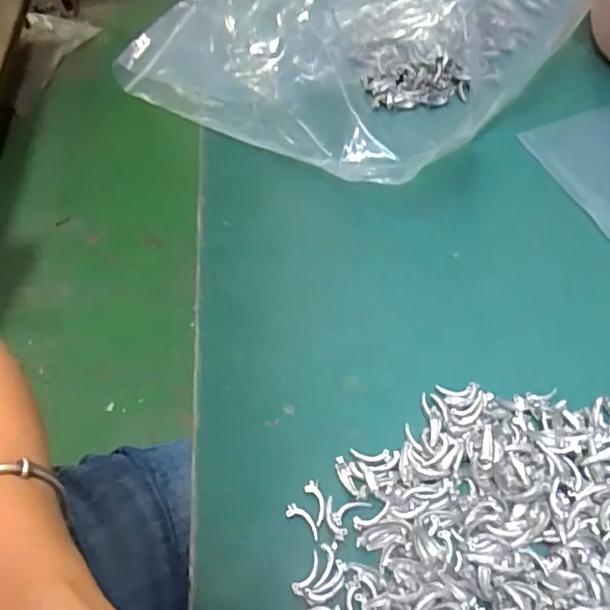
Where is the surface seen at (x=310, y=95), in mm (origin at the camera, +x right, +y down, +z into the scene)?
(5, -141, 411)

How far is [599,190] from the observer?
398mm

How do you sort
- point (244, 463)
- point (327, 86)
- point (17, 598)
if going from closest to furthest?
1. point (17, 598)
2. point (244, 463)
3. point (327, 86)

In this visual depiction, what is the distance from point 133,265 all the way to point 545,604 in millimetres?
1180

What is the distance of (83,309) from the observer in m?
1.28

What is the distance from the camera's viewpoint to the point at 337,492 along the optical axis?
28.0 cm

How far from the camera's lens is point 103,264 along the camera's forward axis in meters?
1.31

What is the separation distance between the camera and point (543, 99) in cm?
43.0

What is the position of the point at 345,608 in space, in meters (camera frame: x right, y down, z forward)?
(0.018, 0.132, 0.250)

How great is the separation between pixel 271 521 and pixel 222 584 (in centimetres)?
3.4

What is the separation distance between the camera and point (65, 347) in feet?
4.03

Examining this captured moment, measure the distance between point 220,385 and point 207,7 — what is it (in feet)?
1.03

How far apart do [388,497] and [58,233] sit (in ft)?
4.09

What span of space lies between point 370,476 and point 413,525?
0.100 ft

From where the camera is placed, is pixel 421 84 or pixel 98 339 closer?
pixel 421 84

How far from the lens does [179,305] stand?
1.23 m

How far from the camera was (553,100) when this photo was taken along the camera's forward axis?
0.43m

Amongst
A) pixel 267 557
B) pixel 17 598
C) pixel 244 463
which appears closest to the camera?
pixel 17 598

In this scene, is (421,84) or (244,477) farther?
(421,84)

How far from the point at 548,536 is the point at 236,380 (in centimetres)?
17.2

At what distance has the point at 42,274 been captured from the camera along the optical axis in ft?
4.34

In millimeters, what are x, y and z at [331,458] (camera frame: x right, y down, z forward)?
(14, 77, 290)

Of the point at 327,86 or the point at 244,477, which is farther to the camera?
the point at 327,86
